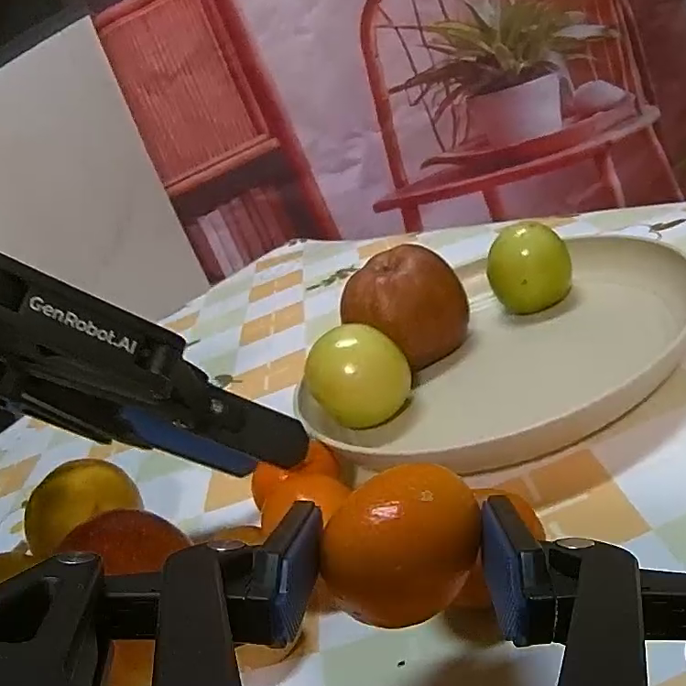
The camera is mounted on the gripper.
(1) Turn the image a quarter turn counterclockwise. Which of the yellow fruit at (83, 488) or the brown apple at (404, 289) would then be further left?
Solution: The brown apple
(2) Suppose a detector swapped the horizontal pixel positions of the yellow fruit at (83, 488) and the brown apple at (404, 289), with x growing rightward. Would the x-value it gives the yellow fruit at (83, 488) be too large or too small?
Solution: Too large
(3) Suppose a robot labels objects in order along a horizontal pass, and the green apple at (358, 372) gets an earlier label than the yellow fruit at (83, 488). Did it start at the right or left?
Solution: Right
